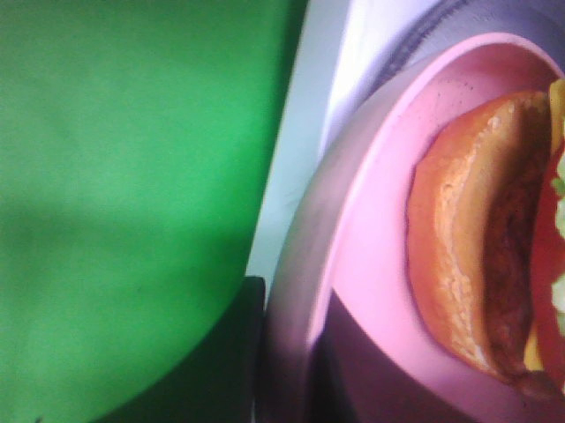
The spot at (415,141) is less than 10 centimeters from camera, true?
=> no
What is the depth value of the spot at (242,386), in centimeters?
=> 6.9 centimeters
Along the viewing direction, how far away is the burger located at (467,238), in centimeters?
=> 14.0 centimeters
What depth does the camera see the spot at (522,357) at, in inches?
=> 5.5 inches
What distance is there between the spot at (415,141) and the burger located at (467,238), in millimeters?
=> 35 millimeters
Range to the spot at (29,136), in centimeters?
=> 13.7 centimeters
